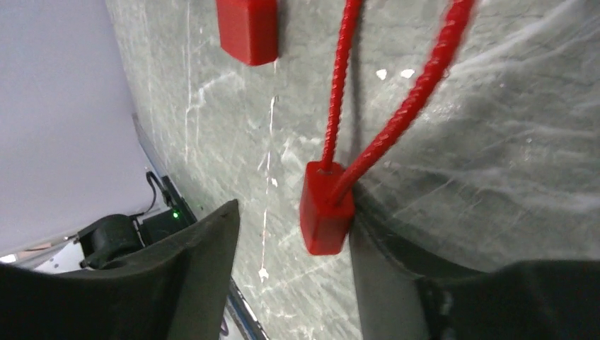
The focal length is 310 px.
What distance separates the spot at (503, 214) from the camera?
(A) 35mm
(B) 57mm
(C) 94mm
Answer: (C) 94mm
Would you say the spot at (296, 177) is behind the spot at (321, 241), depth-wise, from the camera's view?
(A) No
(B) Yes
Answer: (B) Yes
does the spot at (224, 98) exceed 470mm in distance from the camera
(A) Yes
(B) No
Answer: (B) No
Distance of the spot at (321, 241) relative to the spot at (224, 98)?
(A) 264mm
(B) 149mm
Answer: (B) 149mm
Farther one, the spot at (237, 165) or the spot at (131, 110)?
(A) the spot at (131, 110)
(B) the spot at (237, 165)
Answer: (A) the spot at (131, 110)
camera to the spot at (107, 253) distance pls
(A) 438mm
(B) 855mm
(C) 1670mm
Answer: (A) 438mm
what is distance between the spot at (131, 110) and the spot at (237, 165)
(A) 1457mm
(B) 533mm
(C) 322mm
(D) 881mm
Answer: (B) 533mm
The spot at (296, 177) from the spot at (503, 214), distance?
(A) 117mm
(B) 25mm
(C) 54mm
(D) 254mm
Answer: (A) 117mm
